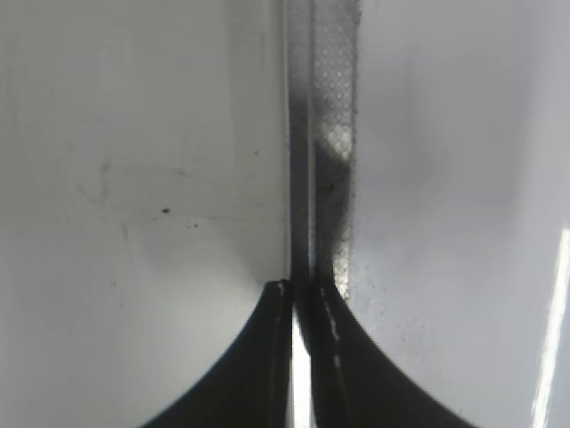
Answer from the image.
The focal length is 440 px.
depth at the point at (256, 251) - 12 cm
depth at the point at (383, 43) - 10 cm
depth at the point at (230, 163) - 11 cm
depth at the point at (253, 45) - 10 cm
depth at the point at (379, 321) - 13 cm
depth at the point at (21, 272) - 12 cm
